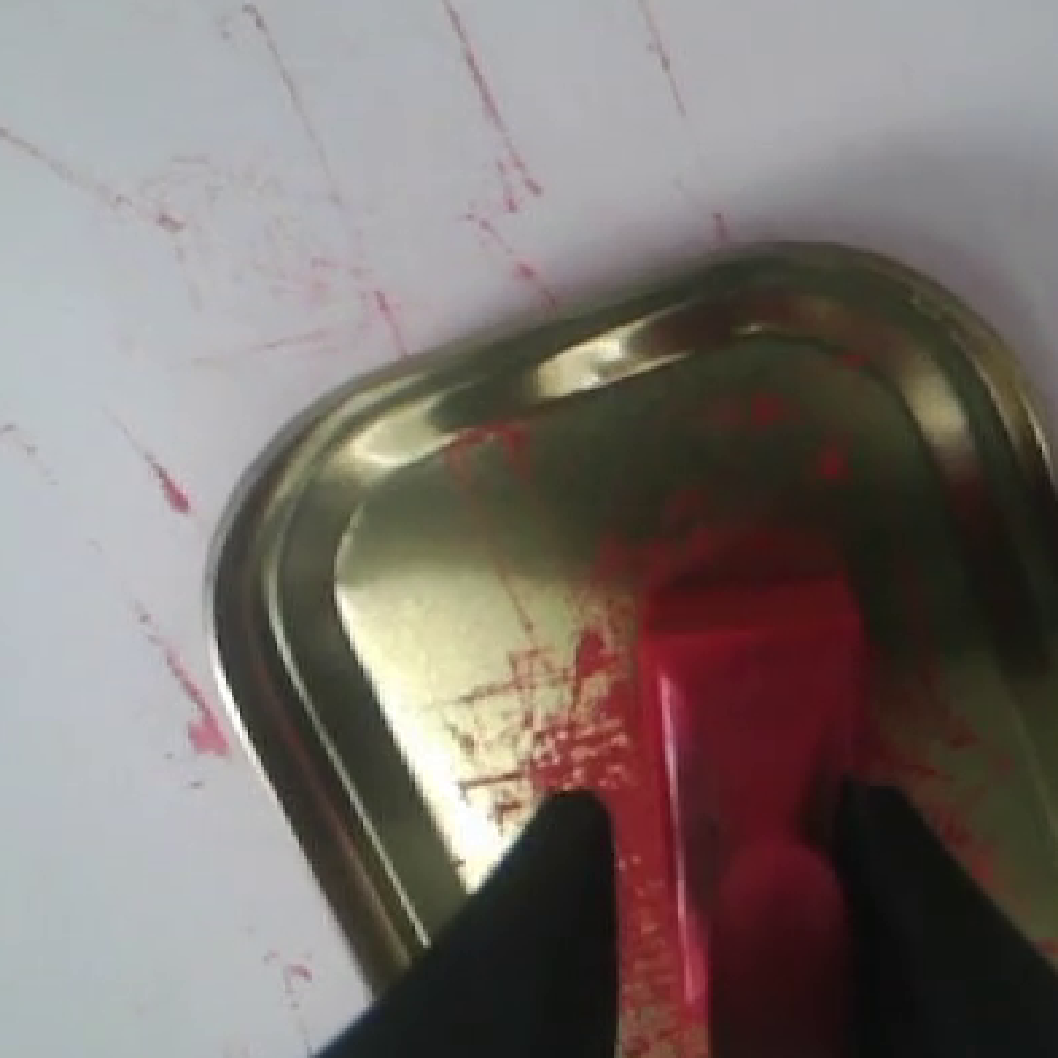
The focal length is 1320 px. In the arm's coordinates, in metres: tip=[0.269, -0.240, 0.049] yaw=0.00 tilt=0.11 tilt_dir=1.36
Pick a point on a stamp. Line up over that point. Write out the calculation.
Stamp: at (749, 687)
Going straight down, the gripper lands at: (721, 884)
Offset right in the picture ≈ 0.003 m
Offset up in the picture ≈ 0.016 m
Picture right, in the arm's axes = (cos(yaw), sin(yaw)) = (cos(0.00), sin(0.00)) = (1.000, 0.000)
Picture up, in the arm's axes = (-sin(yaw), cos(yaw)) = (0.000, 1.000)
Move = offset right × picture right + offset up × picture up = 0.003 × (1.000, 0.000) + 0.016 × (0.000, 1.000) = (0.003, 0.016) m
Goal = tip + move = (0.269, -0.240) + (0.003, 0.016) = (0.272, -0.224) m
Distance to move = √(0.003² + 0.016²) = 0.016 m
Lined up before the move (within 0.02 m)? 0.016 < 0.02, so yes
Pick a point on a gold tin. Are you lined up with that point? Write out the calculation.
Gold tin: at (278, 620)
Going straight down, the gripper lands at: (721, 884)
Offset right in the picture ≈ -0.046 m
Offset up in the picture ≈ 0.017 m
Picture right, in the arm's axes = (cos(yaw), sin(yaw)) = (cos(0.00), sin(0.00)) = (1.000, 0.000)
Picture up, in the arm's axes = (-sin(yaw), cos(yaw)) = (0.000, 1.000)
Move = offset right × picture right + offset up × picture up = -0.046 × (1.000, 0.000) + 0.017 × (0.000, 1.000) = (-0.046, 0.017) m
Goal = tip + move = (0.269, -0.240) + (-0.046, 0.017) = (0.223, -0.223) m
Distance to move = √((-0.046)² + 0.017²) = 0.049 m
Lined up (within 0.02 m)? 0.049 ≥ 0.02, so no
